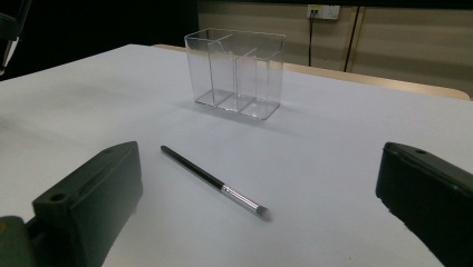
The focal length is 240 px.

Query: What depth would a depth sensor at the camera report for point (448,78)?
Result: 118.3 cm.
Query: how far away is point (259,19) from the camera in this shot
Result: 152.7 cm.
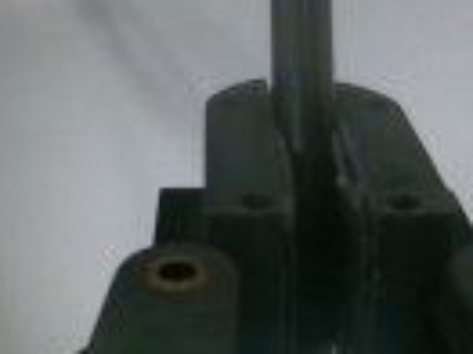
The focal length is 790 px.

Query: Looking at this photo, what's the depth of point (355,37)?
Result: 29.7 cm.
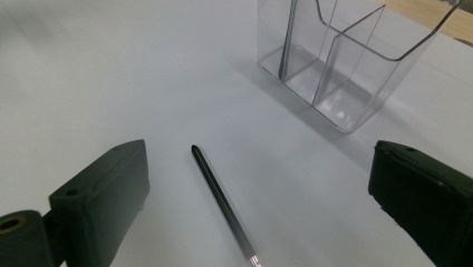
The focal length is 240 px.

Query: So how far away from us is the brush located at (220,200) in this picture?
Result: 18.7 cm.
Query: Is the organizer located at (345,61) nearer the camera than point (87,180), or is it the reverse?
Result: Point (87,180).
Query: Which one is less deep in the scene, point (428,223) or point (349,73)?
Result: Point (428,223).
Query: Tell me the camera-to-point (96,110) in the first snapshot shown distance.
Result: 37.6 cm.
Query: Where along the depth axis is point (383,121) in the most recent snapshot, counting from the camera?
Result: 22.0 cm.
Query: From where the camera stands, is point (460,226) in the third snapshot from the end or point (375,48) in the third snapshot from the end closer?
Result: Point (460,226) in the third snapshot from the end.
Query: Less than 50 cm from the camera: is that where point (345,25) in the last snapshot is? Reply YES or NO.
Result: YES.
